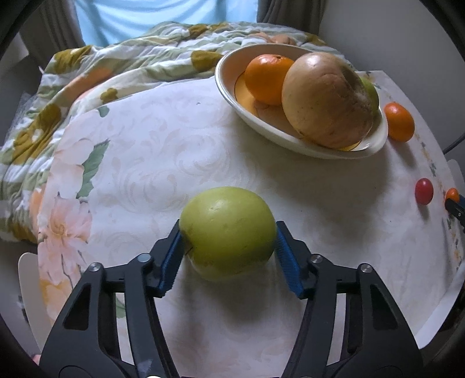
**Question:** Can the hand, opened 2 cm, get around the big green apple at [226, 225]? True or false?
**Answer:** False

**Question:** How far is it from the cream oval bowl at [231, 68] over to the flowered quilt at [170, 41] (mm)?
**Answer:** 769 mm

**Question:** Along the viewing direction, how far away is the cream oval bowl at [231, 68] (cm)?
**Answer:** 18 cm

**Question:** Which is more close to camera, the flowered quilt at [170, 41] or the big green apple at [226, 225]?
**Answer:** The big green apple

